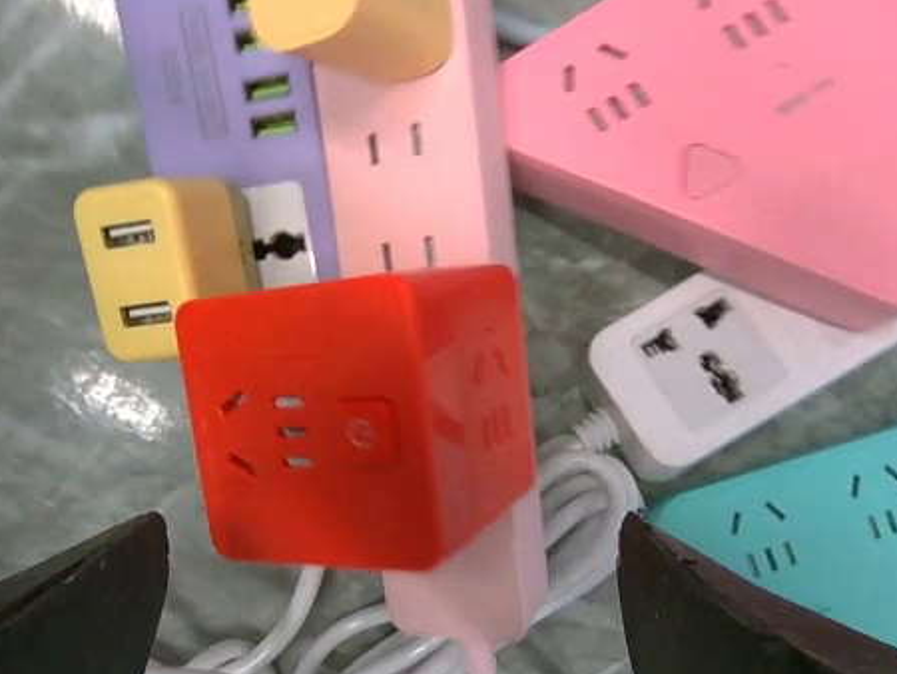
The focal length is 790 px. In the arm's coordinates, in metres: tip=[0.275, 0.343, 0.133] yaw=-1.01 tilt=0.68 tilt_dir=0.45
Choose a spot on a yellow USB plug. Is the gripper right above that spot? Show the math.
Yellow USB plug: at (375, 22)
Going straight down, the gripper lands at: (386, 527)
Gap right in the picture ≈ 0.000 m
Gap up in the picture ≈ 0.099 m
Picture right, in the arm's axes = (cos(yaw), sin(yaw)) = (cos(-1.01), sin(-1.01)) = (0.532, -0.847)
Picture up, in the arm's axes = (-sin(yaw), cos(yaw)) = (0.847, 0.532)
Move = gap right * picture right + gap up * picture up = 0.000 * (0.532, -0.847) + 0.099 * (0.847, 0.532) = (0.084, 0.053) m
New position = tip + move = (0.275, 0.343) + (0.084, 0.053) = (0.359, 0.396) m
Distance to move = sqrt(0.084^2 + 0.053^2) = 0.099 m
Lined up (within 0.02 m)? 0.099 >= 0.02, so no
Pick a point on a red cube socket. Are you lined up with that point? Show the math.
Red cube socket: at (363, 417)
Going straight down, the gripper lands at: (386, 527)
Gap right in the picture ≈ -0.004 m
Gap up in the picture ≈ 0.022 m
Picture right, in the arm's axes = (cos(yaw), sin(yaw)) = (cos(-1.01), sin(-1.01)) = (0.532, -0.847)
Picture up, in the arm's axes = (-sin(yaw), cos(yaw)) = (0.847, 0.532)
Move = gap right * picture right + gap up * picture up = -0.004 * (0.532, -0.847) + 0.022 * (0.847, 0.532) = (0.017, 0.015) m
New position = tip + move = (0.275, 0.343) + (0.017, 0.015) = (0.292, 0.358) m
Distance to move = sqrt(0.017^2 + 0.015^2) = 0.023 m
Lined up (within 0.02 m)? 0.023 >= 0.02, so no
